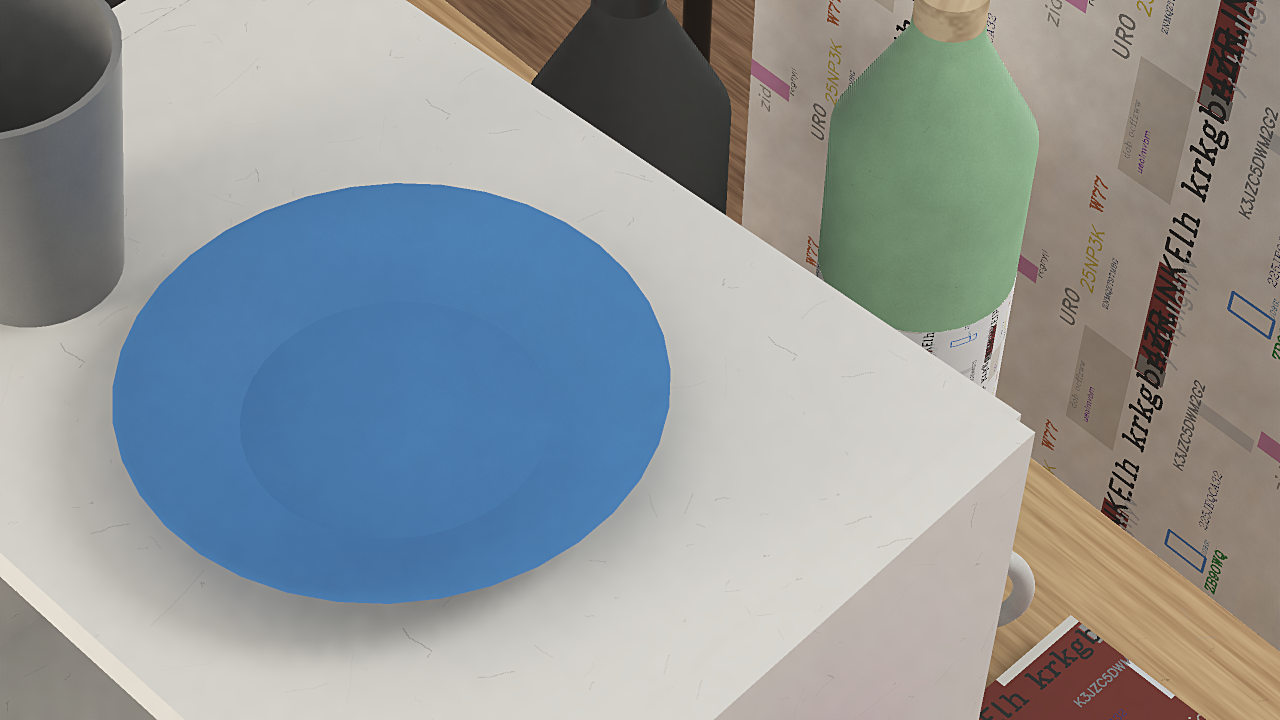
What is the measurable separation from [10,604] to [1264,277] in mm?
754

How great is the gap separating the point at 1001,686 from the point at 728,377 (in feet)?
1.05

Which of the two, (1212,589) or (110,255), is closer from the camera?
(110,255)

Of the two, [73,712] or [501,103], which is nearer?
[501,103]

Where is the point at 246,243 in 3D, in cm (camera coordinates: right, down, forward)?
(-13.9, -4.1, 92.0)

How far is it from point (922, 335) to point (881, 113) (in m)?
0.11

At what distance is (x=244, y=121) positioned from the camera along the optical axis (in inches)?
39.02

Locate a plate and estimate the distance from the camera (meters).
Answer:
(391, 393), 0.896 meters

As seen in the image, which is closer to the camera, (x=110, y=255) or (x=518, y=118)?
(x=110, y=255)

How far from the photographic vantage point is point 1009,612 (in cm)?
117.4

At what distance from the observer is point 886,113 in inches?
41.88

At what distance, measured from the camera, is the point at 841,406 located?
0.90 meters

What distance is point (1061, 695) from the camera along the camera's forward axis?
1163mm

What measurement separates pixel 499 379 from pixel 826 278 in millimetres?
276

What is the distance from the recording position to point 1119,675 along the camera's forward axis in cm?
117.1

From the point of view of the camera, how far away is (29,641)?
46.39 inches

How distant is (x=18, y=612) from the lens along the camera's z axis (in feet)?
3.85

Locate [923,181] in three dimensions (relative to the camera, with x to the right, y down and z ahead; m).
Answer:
(0.116, -0.073, 1.064)
